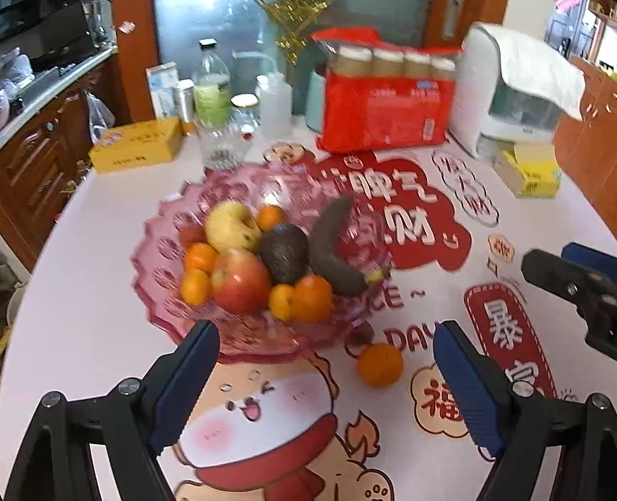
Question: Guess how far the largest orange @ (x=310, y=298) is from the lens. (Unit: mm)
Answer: 271 millimeters

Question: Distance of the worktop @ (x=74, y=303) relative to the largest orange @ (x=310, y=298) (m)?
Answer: 0.321 meters

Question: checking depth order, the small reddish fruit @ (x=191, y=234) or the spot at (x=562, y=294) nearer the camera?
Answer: the spot at (x=562, y=294)

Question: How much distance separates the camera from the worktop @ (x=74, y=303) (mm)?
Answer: 320 millimeters

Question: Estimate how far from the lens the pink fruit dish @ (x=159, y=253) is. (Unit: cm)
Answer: 31.7 centimeters

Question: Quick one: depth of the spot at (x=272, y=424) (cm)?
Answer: 25.7 centimeters

